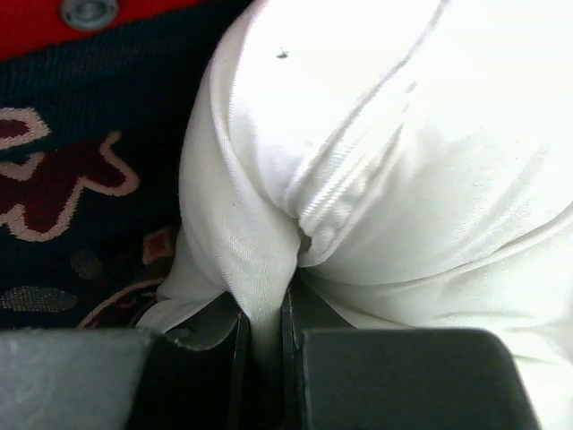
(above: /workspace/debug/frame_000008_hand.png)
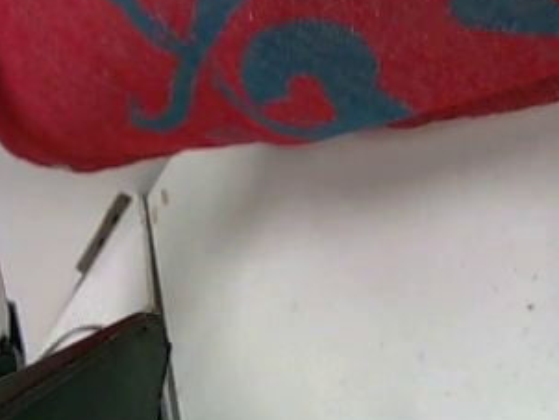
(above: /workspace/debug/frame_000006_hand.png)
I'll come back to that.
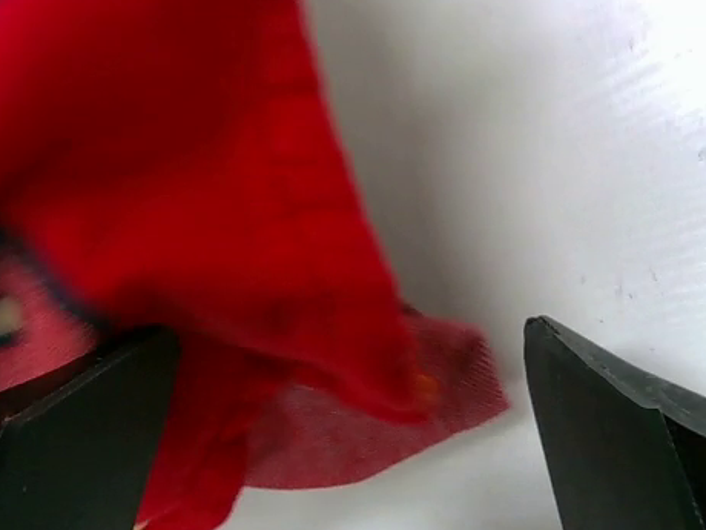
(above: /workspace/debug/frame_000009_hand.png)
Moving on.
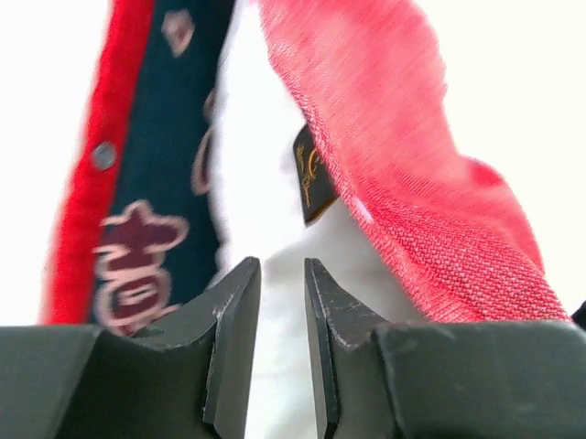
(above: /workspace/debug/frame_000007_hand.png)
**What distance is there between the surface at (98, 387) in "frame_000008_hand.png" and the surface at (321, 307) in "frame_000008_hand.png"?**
65 millimetres

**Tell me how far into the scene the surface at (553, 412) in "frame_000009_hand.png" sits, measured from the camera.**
126 millimetres

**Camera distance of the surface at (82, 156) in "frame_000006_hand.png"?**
350 millimetres

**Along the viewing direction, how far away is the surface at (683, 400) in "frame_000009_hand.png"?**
91 millimetres

